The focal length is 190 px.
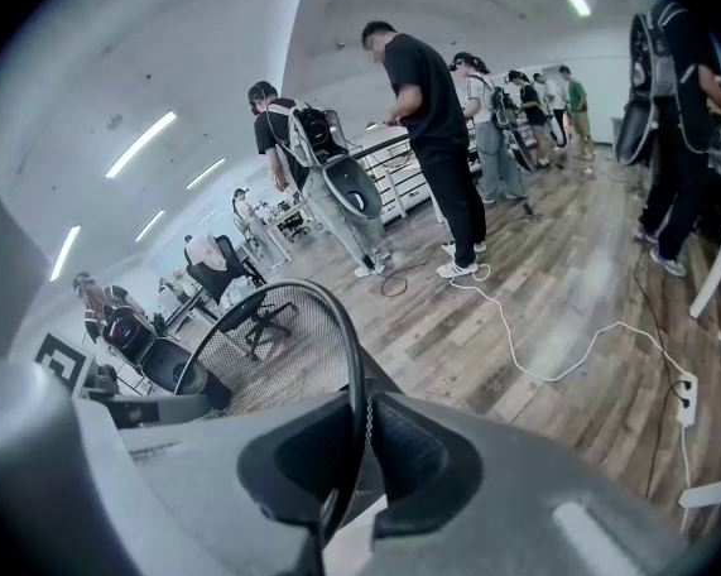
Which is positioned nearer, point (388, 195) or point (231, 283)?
point (231, 283)

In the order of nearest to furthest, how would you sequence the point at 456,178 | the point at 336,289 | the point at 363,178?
the point at 456,178, the point at 363,178, the point at 336,289

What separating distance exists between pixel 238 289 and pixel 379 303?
118.6 centimetres

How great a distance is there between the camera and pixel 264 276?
12.171ft

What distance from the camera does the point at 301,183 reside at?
48.92 inches

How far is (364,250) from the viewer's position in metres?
1.582

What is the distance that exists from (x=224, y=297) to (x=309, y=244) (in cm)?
243.1

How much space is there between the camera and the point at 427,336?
3.295ft

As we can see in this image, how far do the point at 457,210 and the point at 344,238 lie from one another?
0.856m

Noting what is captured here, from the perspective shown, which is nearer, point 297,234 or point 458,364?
point 458,364

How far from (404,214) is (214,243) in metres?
2.307

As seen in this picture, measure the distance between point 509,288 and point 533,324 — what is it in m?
0.283

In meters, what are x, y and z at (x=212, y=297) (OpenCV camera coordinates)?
(-1.460, 0.078, 1.617)

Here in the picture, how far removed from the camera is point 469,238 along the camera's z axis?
1042 mm

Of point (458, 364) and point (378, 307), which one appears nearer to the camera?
point (458, 364)

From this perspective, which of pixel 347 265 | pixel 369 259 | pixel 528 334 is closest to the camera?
pixel 528 334

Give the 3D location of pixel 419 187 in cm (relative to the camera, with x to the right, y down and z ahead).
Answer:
(89.9, -155.5, 267.3)

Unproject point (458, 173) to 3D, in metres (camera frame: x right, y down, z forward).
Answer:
(0.517, -0.617, 0.863)

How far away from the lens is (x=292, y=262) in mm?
3420

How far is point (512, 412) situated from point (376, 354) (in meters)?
0.743

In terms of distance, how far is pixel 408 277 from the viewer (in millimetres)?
1486

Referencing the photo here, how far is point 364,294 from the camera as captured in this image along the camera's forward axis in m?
1.583

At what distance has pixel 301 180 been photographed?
1.222 m
